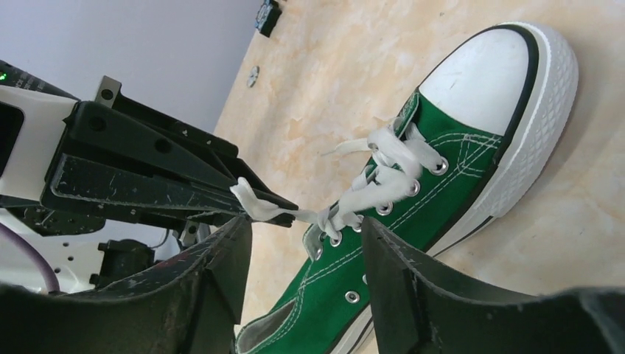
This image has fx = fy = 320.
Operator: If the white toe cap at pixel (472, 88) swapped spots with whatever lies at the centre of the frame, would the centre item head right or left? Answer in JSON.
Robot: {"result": "right"}
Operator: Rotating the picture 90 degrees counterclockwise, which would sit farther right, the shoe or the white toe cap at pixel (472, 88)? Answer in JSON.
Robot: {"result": "the shoe"}
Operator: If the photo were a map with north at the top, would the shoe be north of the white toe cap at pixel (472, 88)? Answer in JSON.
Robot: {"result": "no"}
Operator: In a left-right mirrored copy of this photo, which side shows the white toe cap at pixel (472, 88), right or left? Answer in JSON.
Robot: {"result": "left"}
